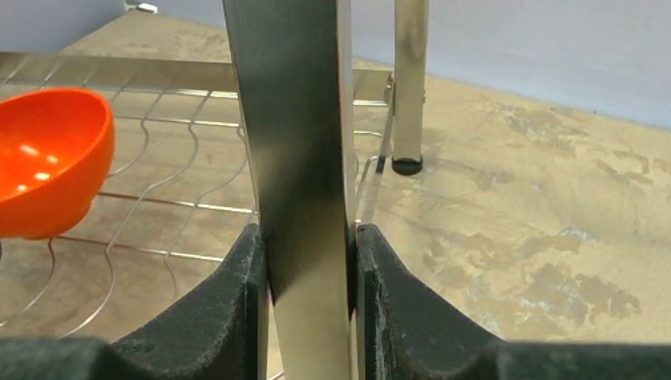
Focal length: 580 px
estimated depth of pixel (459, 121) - 47.9 centimeters
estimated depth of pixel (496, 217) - 39.6 centimeters
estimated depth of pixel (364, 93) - 46.6 centimeters
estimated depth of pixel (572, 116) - 47.5 centimeters
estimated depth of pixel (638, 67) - 46.8 centimeters
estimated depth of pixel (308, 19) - 8.9 centimeters
